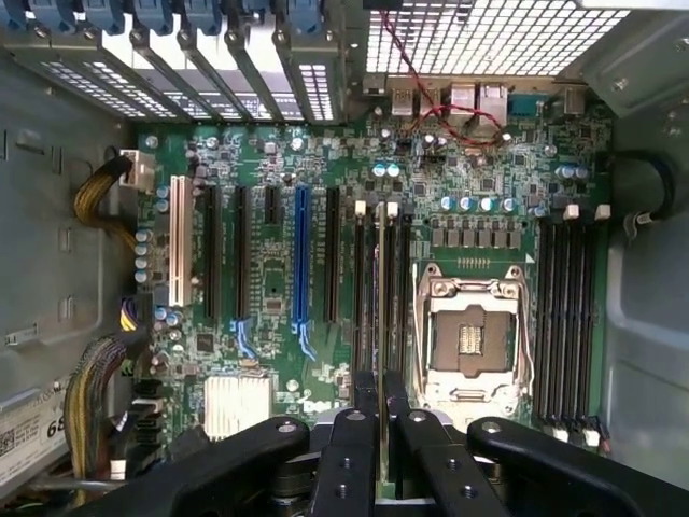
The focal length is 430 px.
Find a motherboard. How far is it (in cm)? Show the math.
Position in the image: (309, 255)
Edge pixels: (138, 285), (603, 267)
Apparent size = √((603 - 138)² + (285 - 267)²) = 465 px
Physical size ≈ 31.8 cm
Depth = focal length × physical size / apparent size = 430 × 31.8 / 465 = 29.4 cm
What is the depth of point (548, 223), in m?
0.270
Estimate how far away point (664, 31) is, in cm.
17.2
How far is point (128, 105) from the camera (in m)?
0.251
